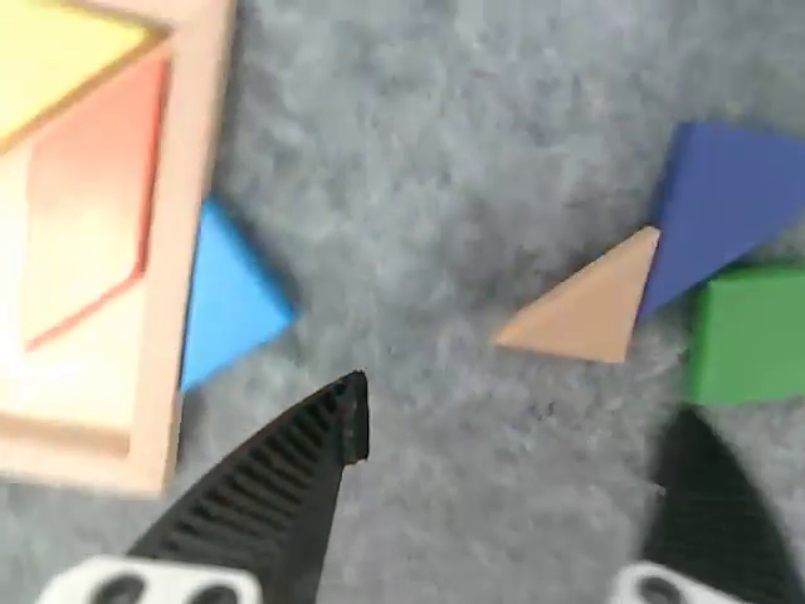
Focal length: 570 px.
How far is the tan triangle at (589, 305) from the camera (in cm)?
15.3
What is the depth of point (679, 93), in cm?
13.5
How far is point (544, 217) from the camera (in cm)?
14.3
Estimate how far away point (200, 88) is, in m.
0.127
